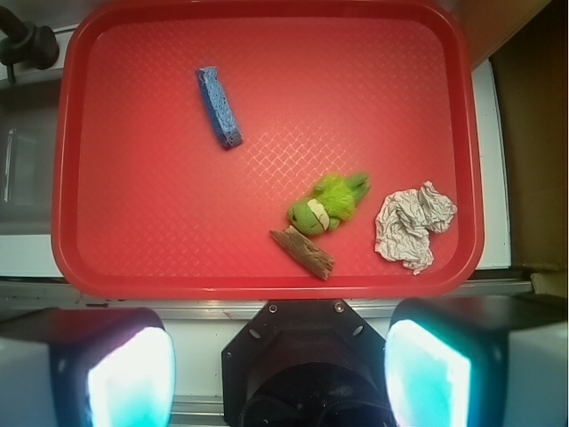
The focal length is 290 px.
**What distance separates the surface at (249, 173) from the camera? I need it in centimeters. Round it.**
Around 28 centimeters.

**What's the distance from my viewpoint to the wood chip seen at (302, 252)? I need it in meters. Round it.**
Roughly 0.27 meters.

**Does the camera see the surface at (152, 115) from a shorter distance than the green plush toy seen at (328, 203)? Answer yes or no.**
no

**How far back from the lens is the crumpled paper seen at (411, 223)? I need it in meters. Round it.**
Close to 0.27 meters.

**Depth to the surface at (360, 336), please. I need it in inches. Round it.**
Somewhere near 10 inches.

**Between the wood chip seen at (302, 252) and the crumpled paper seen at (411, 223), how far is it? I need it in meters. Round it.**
It's about 0.10 meters.

